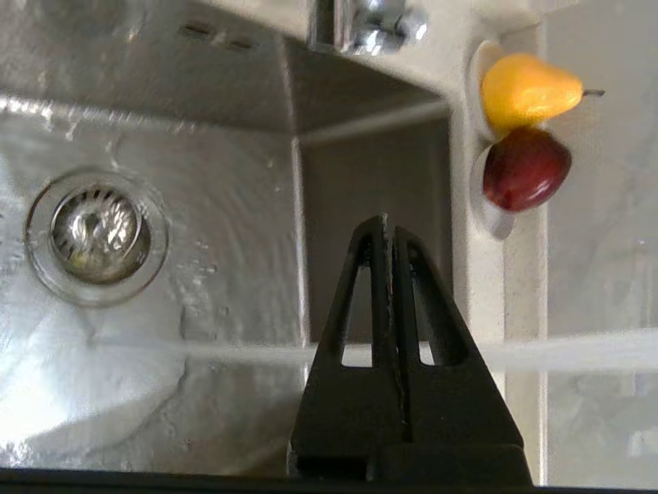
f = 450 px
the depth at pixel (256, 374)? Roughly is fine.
21 in
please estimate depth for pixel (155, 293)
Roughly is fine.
17 in
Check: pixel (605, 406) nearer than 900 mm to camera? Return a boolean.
true
